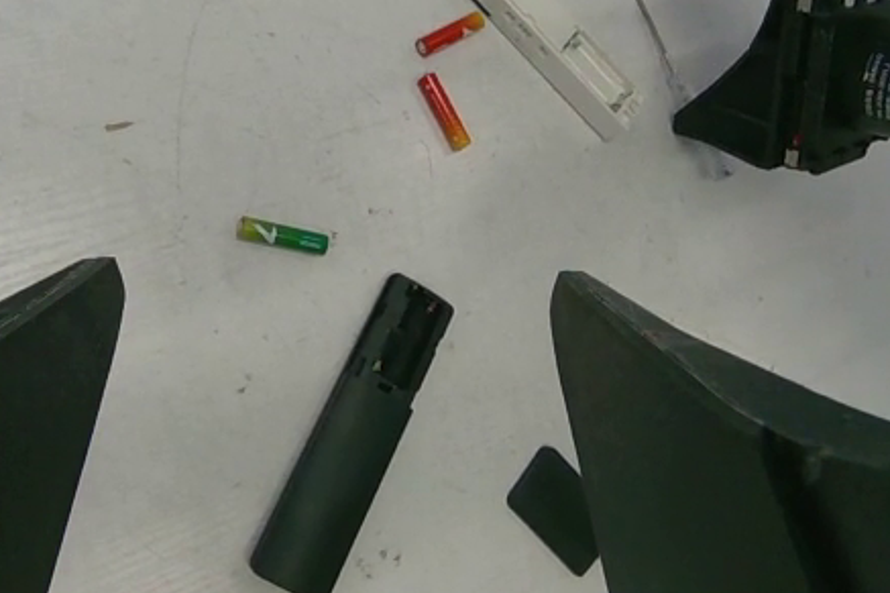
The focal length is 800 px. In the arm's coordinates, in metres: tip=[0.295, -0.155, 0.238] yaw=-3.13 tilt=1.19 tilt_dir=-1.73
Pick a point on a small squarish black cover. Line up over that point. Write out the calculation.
Small squarish black cover: pixel (548, 506)
Where the gripper would land: (156, 358)
Gap right in the picture ≈ 0.197 m
Gap up in the picture ≈ -0.066 m
Picture right, in the arm's axes = (cos(yaw), sin(yaw)) = (cos(-3.13), sin(-3.13)) = (-1.000, -0.012)
Picture up, in the arm's axes = (-sin(yaw), cos(yaw)) = (0.012, -1.000)
Move = gap right × picture right + gap up × picture up = 0.197 × (-1.000, -0.012) + (-0.066) × (0.012, -1.000) = (-0.198, 0.064) m
New position = tip + move = (0.295, -0.155) + (-0.198, 0.064) = (0.097, -0.091) m
Distance to move = √((-0.198)² + 0.064²) = 0.208 m
Lined up before the move (within 0.02 m)? 0.208 ≥ 0.02, so no
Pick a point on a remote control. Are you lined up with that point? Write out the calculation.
Remote control: pixel (353, 435)
Where the gripper would land: (156, 358)
Gap right in the picture ≈ 0.088 m
Gap up in the picture ≈ -0.031 m
Picture right, in the arm's axes = (cos(yaw), sin(yaw)) = (cos(-3.13), sin(-3.13)) = (-1.000, -0.012)
Picture up, in the arm's axes = (-sin(yaw), cos(yaw)) = (0.012, -1.000)
Move = gap right × picture right + gap up × picture up = 0.088 × (-1.000, -0.012) + (-0.031) × (0.012, -1.000) = (-0.088, 0.030) m
New position = tip + move = (0.295, -0.155) + (-0.088, 0.030) = (0.207, -0.125) m
Distance to move = √((-0.088)² + 0.030²) = 0.093 m
Lined up (within 0.02 m)? 0.093 ≥ 0.02, so no
